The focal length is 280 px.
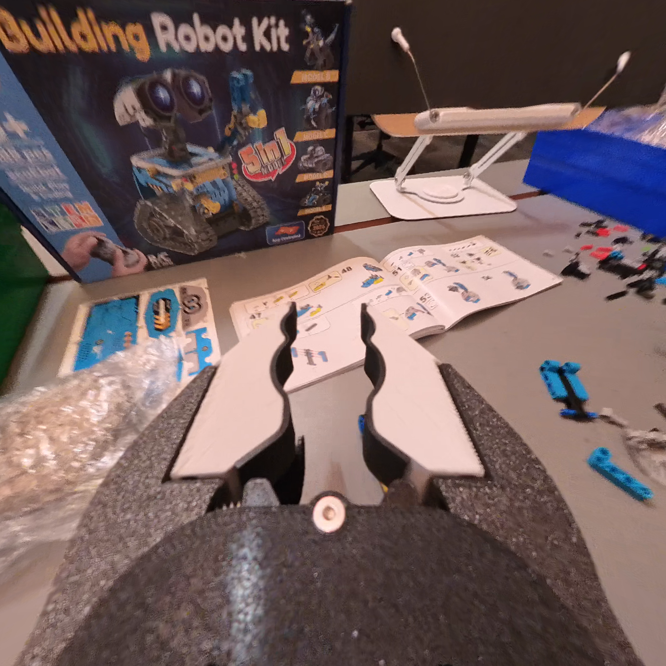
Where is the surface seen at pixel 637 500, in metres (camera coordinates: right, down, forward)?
(0.193, 0.106, 0.177)

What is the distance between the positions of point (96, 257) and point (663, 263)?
2.244ft

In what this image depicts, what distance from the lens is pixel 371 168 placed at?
243.4 cm

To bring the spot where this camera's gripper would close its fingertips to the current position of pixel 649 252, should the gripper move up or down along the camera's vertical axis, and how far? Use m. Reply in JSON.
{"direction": "up", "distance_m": 0.096}

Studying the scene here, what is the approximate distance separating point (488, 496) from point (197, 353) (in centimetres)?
25.5

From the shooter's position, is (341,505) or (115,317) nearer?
(341,505)

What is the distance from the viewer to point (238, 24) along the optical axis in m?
0.221

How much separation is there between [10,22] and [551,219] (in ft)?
2.038

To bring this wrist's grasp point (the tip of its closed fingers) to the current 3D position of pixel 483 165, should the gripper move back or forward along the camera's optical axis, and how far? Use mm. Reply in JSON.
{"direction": "forward", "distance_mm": 334}

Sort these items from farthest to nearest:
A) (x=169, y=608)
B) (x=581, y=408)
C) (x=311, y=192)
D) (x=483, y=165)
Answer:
(x=483, y=165) > (x=311, y=192) > (x=581, y=408) > (x=169, y=608)

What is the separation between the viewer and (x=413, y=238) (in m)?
0.406

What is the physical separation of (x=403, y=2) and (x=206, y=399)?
0.438 m

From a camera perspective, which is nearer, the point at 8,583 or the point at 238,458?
the point at 238,458

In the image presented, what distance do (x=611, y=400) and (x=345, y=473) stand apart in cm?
22.3

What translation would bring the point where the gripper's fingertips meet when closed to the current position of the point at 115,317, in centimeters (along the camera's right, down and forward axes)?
(-22.7, -0.2, 13.8)

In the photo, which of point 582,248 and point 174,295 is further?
point 582,248

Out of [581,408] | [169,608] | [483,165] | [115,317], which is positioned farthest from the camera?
[483,165]

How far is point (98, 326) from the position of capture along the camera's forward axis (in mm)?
281

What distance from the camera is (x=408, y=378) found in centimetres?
8.8

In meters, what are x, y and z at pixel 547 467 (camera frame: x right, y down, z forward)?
(0.147, 0.092, 0.191)

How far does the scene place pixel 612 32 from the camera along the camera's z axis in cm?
33.8

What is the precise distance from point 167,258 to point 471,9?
1.449 feet

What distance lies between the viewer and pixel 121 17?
0.650 ft

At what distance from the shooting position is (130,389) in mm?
186

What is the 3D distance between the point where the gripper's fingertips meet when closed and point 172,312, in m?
0.223

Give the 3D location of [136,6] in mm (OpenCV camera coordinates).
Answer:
(-138, -230, 197)

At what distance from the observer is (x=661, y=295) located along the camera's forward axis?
1.041 ft
